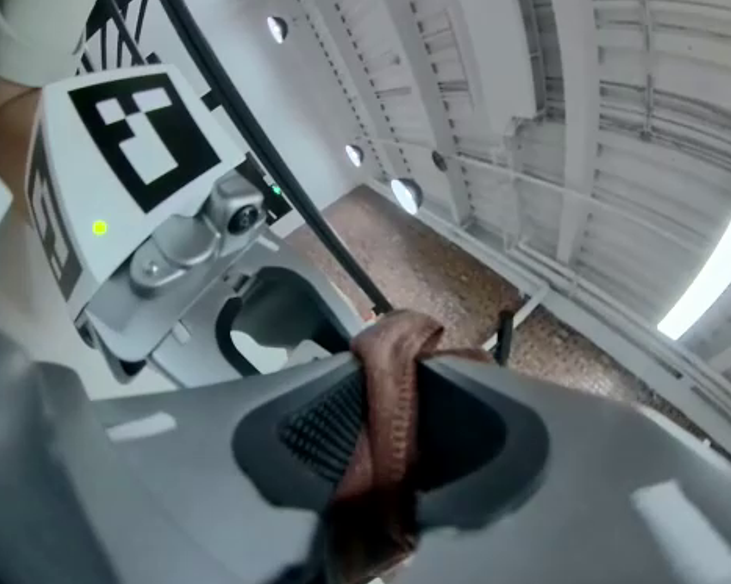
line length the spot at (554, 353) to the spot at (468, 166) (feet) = 8.6
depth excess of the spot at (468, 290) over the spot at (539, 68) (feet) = 6.8
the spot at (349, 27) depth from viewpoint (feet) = 7.9
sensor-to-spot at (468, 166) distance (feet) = 9.1
